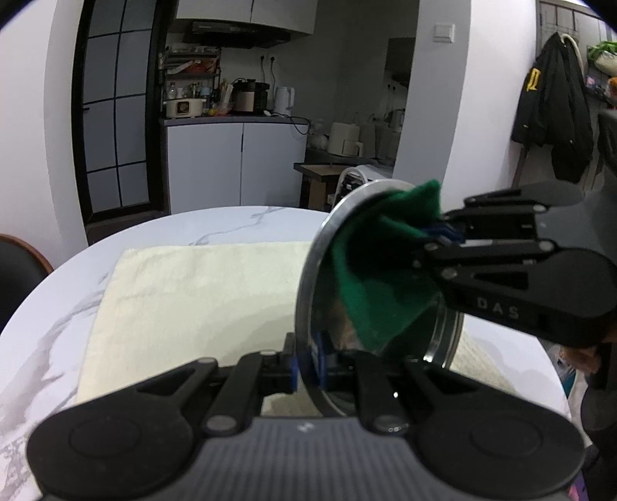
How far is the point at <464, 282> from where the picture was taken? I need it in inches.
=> Roughly 4.8 in.
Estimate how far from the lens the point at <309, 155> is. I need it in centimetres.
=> Roughly 193.1 cm.
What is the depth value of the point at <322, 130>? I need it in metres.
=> Roughly 2.149 m.
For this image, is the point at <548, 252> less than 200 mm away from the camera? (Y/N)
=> Y.
